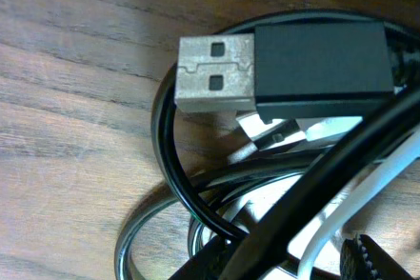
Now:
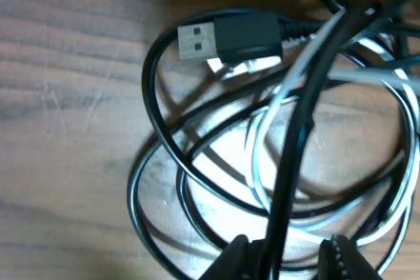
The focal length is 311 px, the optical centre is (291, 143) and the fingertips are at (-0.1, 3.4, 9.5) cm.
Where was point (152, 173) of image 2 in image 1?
[165, 240]
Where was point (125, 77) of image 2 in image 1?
[122, 125]
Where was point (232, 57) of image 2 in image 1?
[286, 111]
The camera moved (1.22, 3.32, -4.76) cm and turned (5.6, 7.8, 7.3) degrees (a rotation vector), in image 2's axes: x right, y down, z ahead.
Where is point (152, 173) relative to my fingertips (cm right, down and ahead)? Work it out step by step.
In image 1: (165, 240)
Lens distortion: small
With the camera's turn undone = (165, 240) rotated by (-5.6, -7.8, -7.3) degrees = (123, 302)
Parallax in y = 302 - 173 = 129 px
Pixels from centre = 302 - 143 = 159 px
Depth = (focal length · move down - pixels from centre · move ahead) / parallax = (311 · 3.32 - 159 · (-4.76)) / 129 = (1032.52 - (-756.84)) / 129 = 1789.36 / 129 = 13.9 cm
Right of the camera = (x - centre x) · depth / focal length = (152 - 291) · 13.9 / 311 = -6.2 cm
Down from the camera = (y - centre y) · depth / focal length = (173 - 143) · 13.9 / 311 = 1.3 cm
From the fingertips = (right, down, depth) - fingertips = (-6.2, 1.3, 13.9) - (-0.1, 3.4, 9.5) = (-6.1, -2.1, 4.4) cm
Would the fingertips close on that exact spot? no
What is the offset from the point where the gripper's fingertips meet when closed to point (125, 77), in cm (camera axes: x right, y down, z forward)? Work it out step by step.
In image 1: (122, 125)
Lens distortion: small
With the camera's turn undone = (122, 125) rotated by (-5.6, -7.8, -7.3) degrees = (63, 182)
Parallax in y = 182 - 77 = 105 px
Pixels from centre = 182 - 143 = 39 px
Depth = (focal length · move down - pixels from centre · move ahead) / parallax = (311 · 3.32 - 39 · (-4.76)) / 105 = (1032.52 - (-185.64)) / 105 = 1218.16 / 105 = 11.6 cm
Right of the camera = (x - centre x) · depth / focal length = (125 - 291) · 11.6 / 311 = -6.2 cm
Down from the camera = (y - centre y) · depth / focal length = (77 - 143) · 11.6 / 311 = -2.5 cm
From the fingertips = (right, down, depth) - fingertips = (-6.2, -2.5, 11.6) - (-0.1, 3.4, 9.5) = (-6.1, -5.9, 2.1) cm
Would the fingertips close on that exact spot? no
